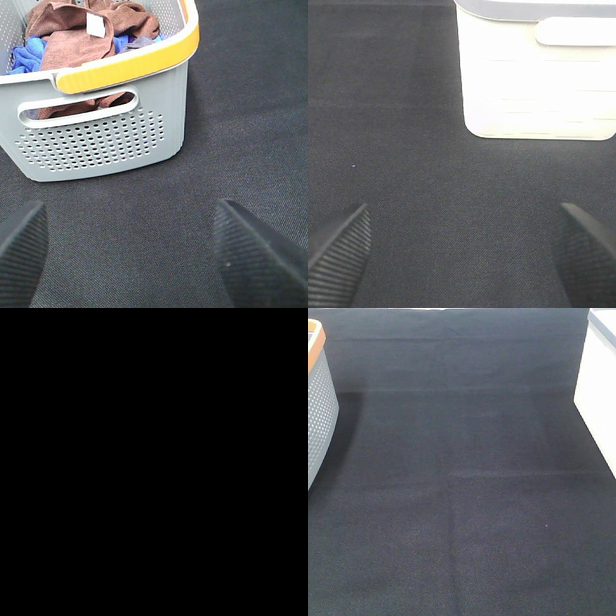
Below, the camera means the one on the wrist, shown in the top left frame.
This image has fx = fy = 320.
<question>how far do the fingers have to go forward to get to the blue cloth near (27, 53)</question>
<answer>It's 40.5 centimetres.</answer>
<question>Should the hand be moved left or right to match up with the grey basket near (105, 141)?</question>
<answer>It's left for the grey basket near (105, 141).</answer>
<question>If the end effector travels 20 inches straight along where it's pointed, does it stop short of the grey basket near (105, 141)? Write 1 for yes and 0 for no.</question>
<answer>0</answer>
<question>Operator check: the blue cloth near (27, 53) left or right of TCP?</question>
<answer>My answer: left.</answer>
